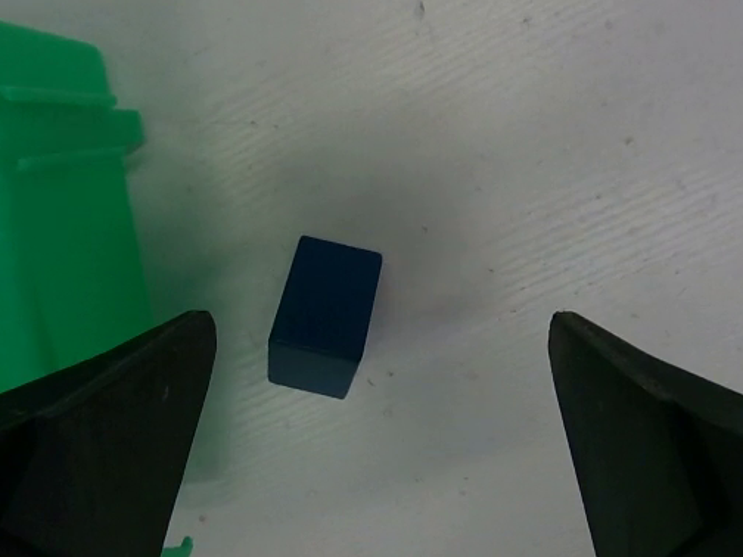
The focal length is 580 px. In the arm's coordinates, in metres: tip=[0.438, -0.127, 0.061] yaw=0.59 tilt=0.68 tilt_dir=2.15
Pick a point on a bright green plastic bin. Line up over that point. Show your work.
Bright green plastic bin: pixel (36, 286)
Where the gripper would land: (380, 302)
Offset right in the image ≈ -0.075 m
Offset up in the image ≈ 0.020 m
Image right, in the arm's axes = (cos(yaw), sin(yaw)) = (cos(0.59), sin(0.59)) = (0.831, 0.556)
Image up, in the arm's axes = (-sin(yaw), cos(yaw)) = (-0.556, 0.831)
Move = offset right × image right + offset up × image up = -0.075 × (0.831, 0.556) + 0.020 × (-0.556, 0.831) = (-0.073, -0.025) m
Goal = tip + move = (0.438, -0.127) + (-0.073, -0.025) = (0.365, -0.152) m
Length of the move = √((-0.073)² + (-0.025)²) = 0.077 m
Lined up before moving (within 0.02 m)? 0.077 ≥ 0.02, so no
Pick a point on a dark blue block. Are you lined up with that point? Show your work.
Dark blue block: pixel (320, 326)
Where the gripper would land: (380, 302)
Offset right in the image ≈ -0.018 m
Offset up in the image ≈ -0.002 m
Image right, in the arm's axes = (cos(yaw), sin(yaw)) = (cos(0.59), sin(0.59)) = (0.831, 0.556)
Image up, in the arm's axes = (-sin(yaw), cos(yaw)) = (-0.556, 0.831)
Move = offset right × image right + offset up × image up = -0.018 × (0.831, 0.556) + (-0.002) × (-0.556, 0.831) = (-0.014, -0.012) m
Goal = tip + move = (0.438, -0.127) + (-0.014, -0.012) = (0.424, -0.139) m
Length of the move = √((-0.014)² + (-0.012)²) = 0.018 m
Lined up (within 0.02 m)? 0.018 < 0.02, so yes
